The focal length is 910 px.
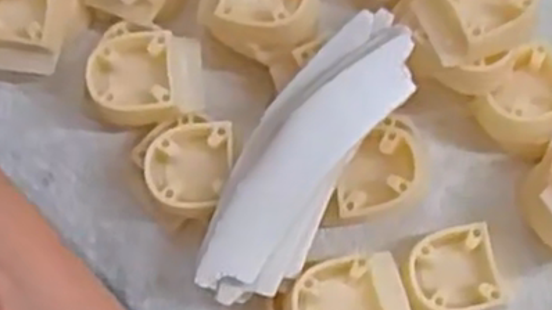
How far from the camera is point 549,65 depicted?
486 millimetres

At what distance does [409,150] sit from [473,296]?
0.086 meters

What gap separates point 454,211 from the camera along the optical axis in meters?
0.506

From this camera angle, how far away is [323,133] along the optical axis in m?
0.460

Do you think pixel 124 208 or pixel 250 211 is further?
pixel 124 208

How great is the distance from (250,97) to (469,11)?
0.457 feet

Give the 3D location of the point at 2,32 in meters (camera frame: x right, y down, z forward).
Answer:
(-0.152, -0.069, 0.518)

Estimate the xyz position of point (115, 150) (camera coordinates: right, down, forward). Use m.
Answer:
(-0.091, -0.003, 0.530)

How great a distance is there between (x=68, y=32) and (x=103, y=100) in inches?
2.71

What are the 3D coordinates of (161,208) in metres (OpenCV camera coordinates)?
(-0.062, 0.029, 0.505)

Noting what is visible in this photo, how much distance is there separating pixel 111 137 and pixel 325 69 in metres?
0.138

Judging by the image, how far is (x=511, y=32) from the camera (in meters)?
0.452

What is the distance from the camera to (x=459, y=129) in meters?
0.525

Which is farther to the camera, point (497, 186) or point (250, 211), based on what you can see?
point (497, 186)

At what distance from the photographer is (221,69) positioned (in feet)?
1.775

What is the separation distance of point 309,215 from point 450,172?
99mm

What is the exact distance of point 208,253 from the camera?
0.459 m

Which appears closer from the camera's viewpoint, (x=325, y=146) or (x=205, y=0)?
(x=325, y=146)

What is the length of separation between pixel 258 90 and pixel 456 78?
12.3 cm

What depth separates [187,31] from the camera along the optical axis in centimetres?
52.2

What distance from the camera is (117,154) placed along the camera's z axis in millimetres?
529
